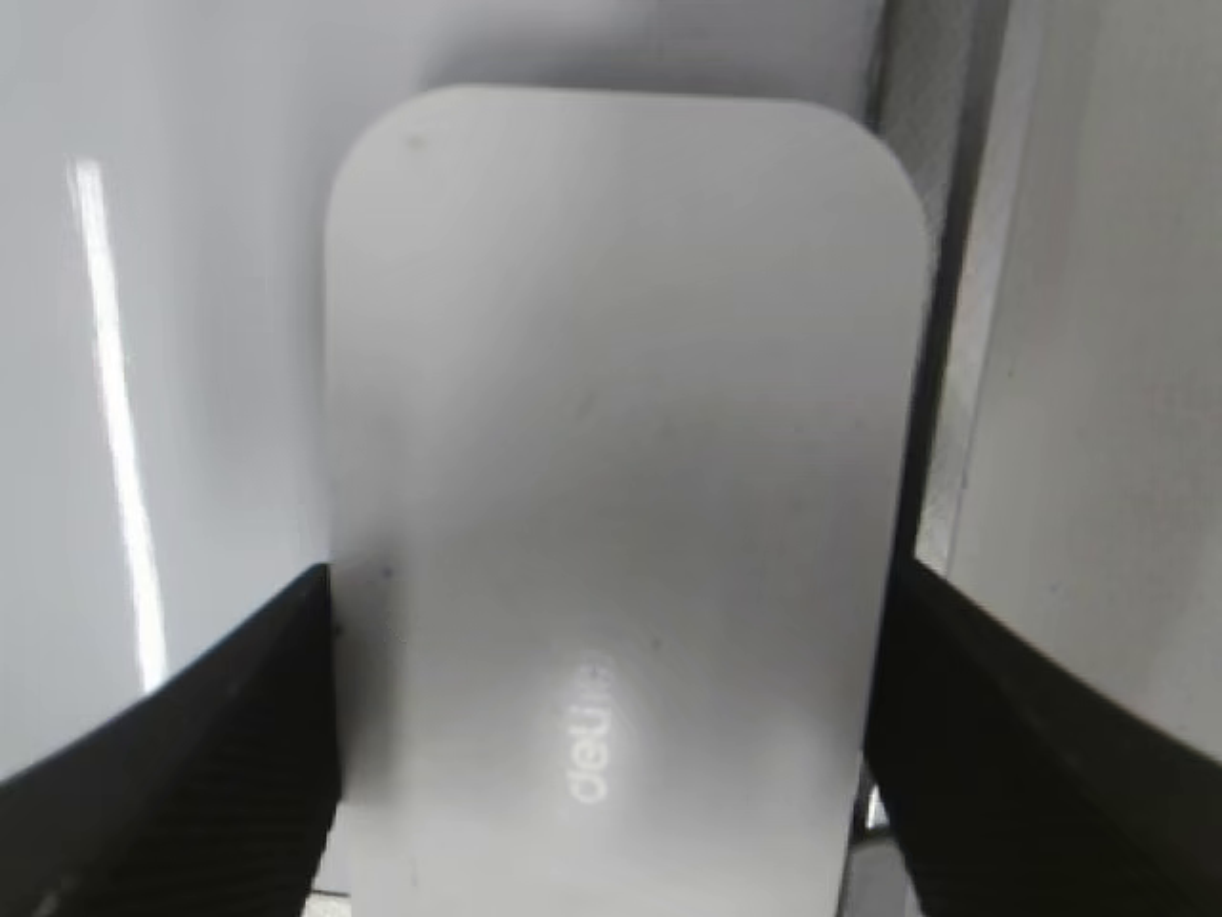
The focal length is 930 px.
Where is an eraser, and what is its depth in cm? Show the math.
Pixel: (611, 497)
Edge pixels: (335, 501), (896, 501)
Apparent span = 896 − 335 = 561 px
Real span ≈ 6.1 cm
Depth = focal length × real span ÷ apparent span = 930 × 6.1 ÷ 561 = 10.1 cm
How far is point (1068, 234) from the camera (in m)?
0.127
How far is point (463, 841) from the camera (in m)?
0.110
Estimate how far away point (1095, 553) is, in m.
0.139
